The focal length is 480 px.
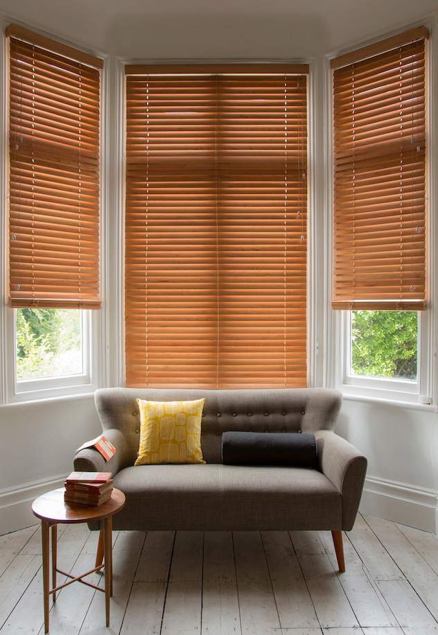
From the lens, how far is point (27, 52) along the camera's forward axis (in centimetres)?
310

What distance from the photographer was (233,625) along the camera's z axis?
205cm

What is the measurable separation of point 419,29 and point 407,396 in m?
2.31

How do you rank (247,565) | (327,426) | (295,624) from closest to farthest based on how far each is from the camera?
(295,624) < (247,565) < (327,426)

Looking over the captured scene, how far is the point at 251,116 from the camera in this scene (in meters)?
3.46

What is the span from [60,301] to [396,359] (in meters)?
2.27

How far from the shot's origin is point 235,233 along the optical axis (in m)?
3.46

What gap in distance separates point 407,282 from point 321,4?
1969mm

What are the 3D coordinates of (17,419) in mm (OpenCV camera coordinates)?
(-1265, 638, 3041)

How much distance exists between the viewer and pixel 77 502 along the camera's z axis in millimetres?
2125

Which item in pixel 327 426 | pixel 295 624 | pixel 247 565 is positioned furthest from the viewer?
pixel 327 426

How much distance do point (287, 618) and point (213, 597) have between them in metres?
0.35

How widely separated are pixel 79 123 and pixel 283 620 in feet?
10.4

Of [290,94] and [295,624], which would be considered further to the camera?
[290,94]

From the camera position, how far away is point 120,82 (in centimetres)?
346

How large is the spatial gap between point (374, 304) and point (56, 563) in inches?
94.0

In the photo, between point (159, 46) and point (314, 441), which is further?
point (159, 46)

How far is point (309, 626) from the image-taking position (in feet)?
6.72

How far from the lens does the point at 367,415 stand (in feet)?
10.7

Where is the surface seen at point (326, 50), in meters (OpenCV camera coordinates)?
(0.76, -1.88, 3.40)

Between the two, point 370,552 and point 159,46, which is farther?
point 159,46

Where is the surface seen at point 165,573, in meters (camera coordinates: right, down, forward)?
(-0.27, 1.29, 2.44)

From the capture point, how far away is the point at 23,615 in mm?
2113
